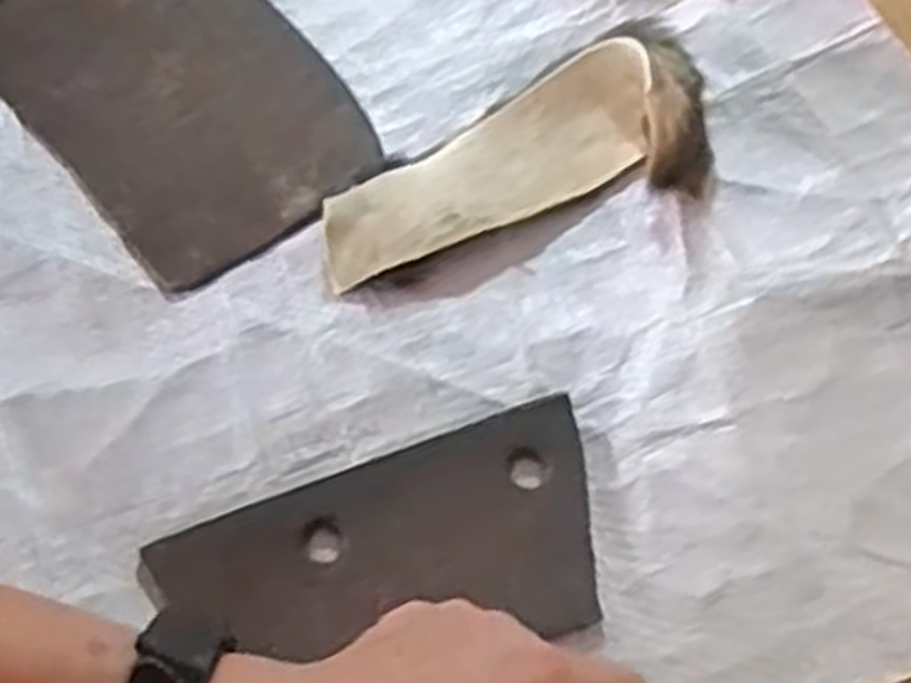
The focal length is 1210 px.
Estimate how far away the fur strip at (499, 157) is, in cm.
51.7
